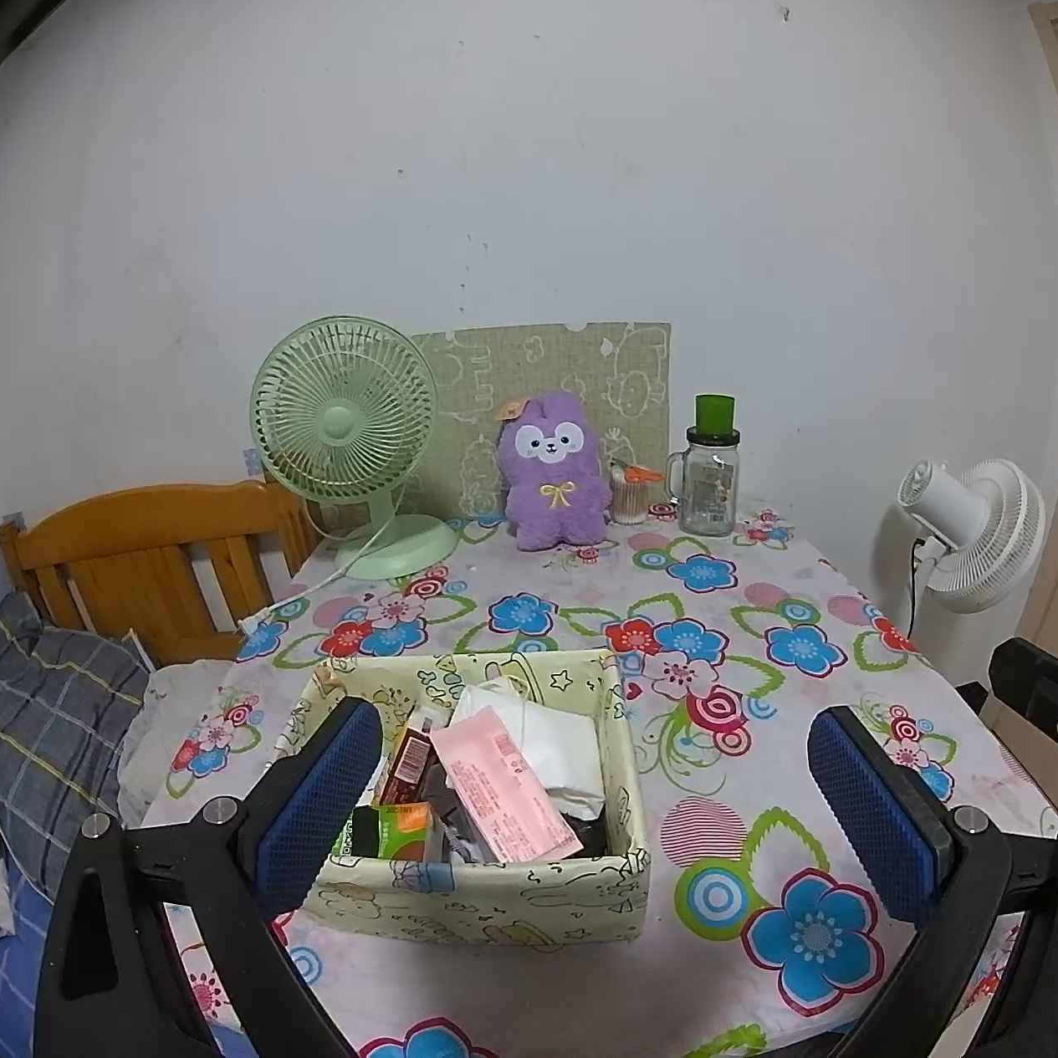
**Question:** Estimate the purple plush's real width, not how big it looks in the image. (Unit: mm)
**Answer:** about 122 mm

**Question:** What's the distance to the pale yellow cartoon-print fabric box from the camera position? (Unit: mm)
**Answer:** about 193 mm

**Question:** Could you figure out which of the purple plush and the pink packet is farther away?
**Answer:** the purple plush

**Question:** Which is nearer to us in this shot, the bright flower-print cloth or the green fan?
**Answer:** the bright flower-print cloth

